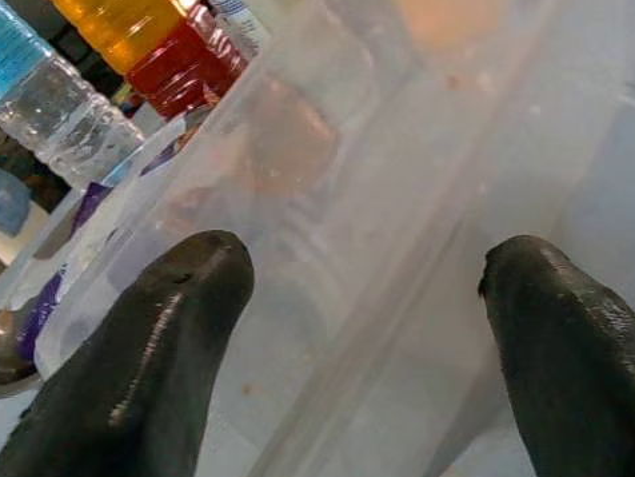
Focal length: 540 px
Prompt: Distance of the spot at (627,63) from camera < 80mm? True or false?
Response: false

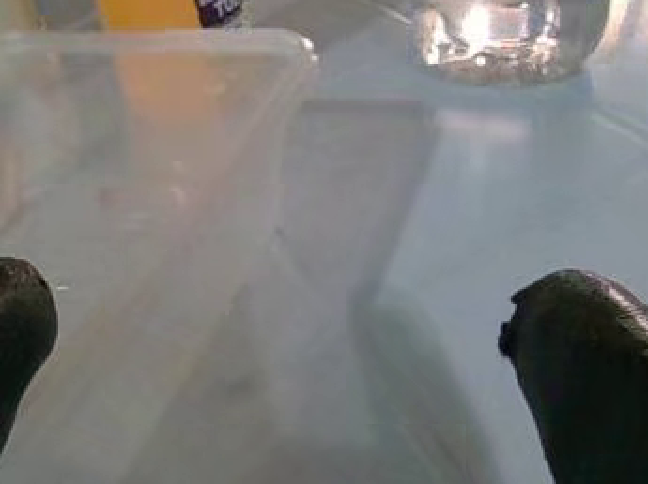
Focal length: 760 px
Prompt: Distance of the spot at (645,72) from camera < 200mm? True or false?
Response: false

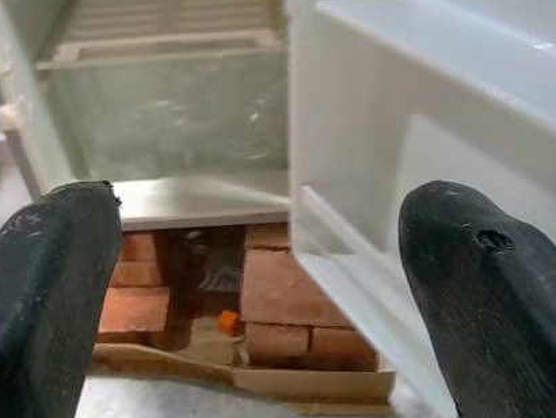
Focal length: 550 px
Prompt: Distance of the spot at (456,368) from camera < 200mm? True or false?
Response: true

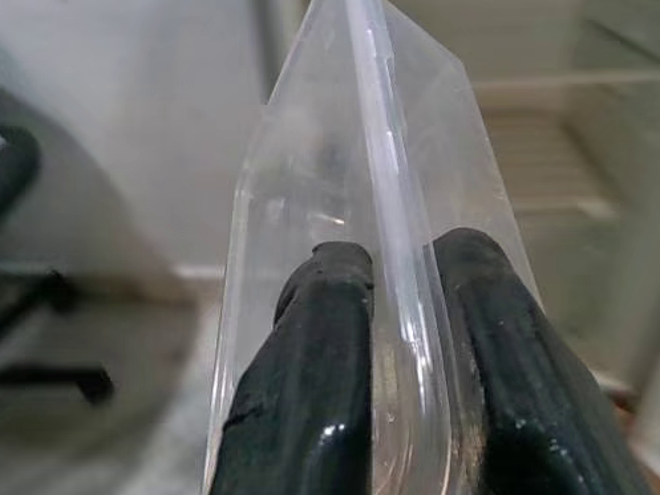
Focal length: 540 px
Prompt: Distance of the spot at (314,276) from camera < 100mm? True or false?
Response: true

